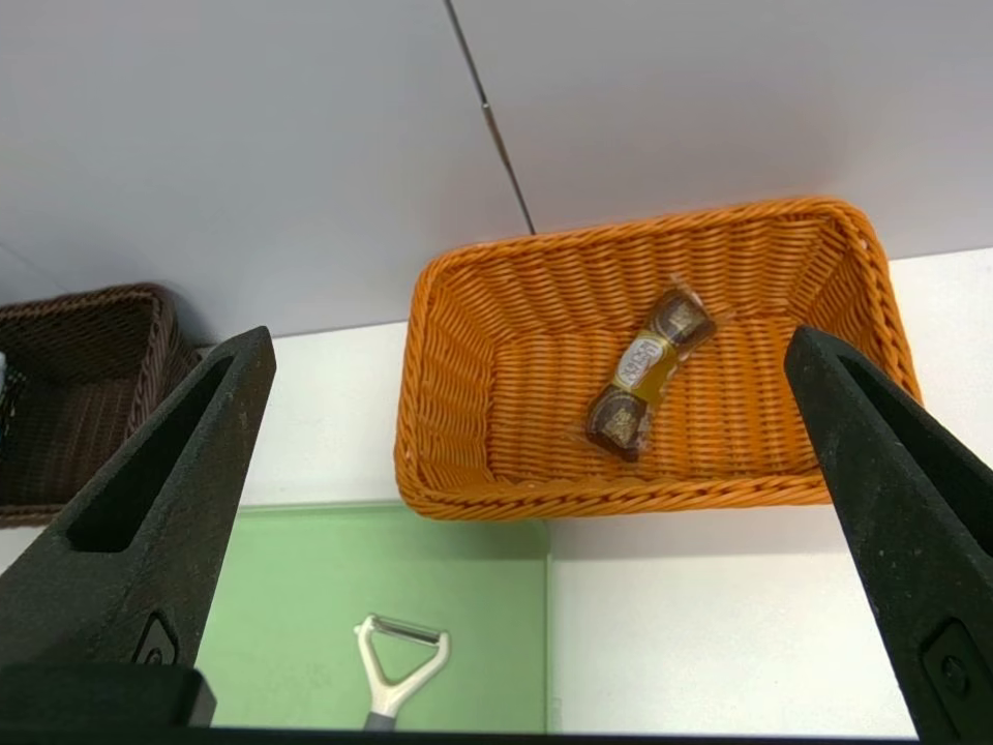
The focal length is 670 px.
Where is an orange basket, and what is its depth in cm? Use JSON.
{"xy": [464, 454], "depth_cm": 47.1}
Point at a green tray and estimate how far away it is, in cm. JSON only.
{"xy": [299, 601], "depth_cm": 49.4}
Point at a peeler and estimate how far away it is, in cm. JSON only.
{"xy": [393, 662], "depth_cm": 45.2}
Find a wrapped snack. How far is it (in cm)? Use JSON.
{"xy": [649, 370], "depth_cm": 43.8}
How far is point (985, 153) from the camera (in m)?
0.392
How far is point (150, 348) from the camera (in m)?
0.514
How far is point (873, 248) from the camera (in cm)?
39.0
